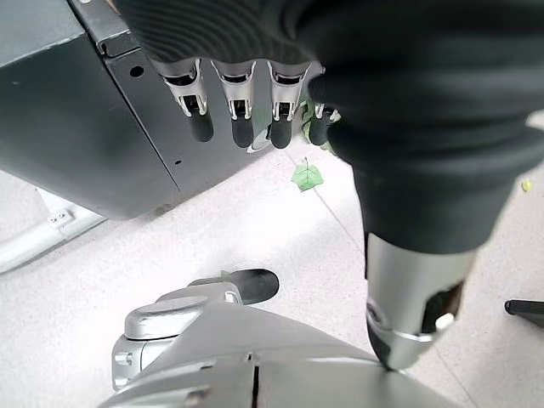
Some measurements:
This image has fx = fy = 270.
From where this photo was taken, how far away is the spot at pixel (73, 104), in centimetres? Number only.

22.5

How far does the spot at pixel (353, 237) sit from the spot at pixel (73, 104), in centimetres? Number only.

53.5

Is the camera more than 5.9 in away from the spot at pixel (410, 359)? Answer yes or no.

No.

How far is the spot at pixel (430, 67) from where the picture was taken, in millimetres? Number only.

43

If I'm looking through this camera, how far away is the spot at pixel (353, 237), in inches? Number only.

24.0

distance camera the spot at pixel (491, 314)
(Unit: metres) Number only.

0.587

